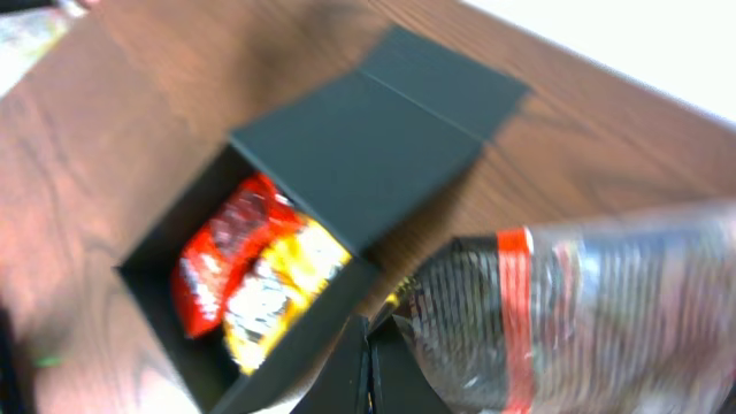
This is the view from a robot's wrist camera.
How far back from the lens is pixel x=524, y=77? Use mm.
384
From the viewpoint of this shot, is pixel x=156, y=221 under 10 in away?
No
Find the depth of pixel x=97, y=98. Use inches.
25.0
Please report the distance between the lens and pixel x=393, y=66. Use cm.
44.4
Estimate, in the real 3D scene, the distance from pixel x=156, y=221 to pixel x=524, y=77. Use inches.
16.1
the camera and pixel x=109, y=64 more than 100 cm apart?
No
